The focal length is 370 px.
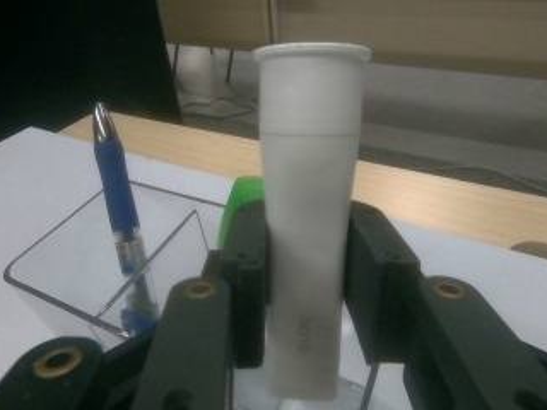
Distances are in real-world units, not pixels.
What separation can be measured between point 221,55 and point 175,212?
269.2 cm

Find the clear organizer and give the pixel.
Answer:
(70,257)

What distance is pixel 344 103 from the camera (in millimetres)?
78

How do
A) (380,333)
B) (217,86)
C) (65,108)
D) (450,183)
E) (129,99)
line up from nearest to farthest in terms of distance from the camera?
(380,333), (450,183), (65,108), (129,99), (217,86)

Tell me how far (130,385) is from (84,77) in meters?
1.198

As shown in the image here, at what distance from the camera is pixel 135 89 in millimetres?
1233

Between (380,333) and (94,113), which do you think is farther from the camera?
(94,113)

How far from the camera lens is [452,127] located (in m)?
1.739

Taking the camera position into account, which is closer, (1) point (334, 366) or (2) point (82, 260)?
(1) point (334, 366)

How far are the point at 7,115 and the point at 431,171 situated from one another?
1.417 meters

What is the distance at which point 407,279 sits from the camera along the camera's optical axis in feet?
0.240

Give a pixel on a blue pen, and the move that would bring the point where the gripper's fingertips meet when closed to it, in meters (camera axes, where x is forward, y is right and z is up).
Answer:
(118, 222), offset (0.046, -0.074, -0.001)

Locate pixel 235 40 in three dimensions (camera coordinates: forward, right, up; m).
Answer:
(1.628, -0.169, 0.725)

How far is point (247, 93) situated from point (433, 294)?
214.0cm

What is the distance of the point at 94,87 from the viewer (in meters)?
1.101

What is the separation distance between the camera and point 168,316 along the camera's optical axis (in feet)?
0.198

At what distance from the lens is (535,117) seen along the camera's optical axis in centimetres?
176.1

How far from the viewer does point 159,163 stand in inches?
14.45

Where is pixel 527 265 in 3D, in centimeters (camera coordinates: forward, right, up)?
(24.0, 16.4, -3.9)
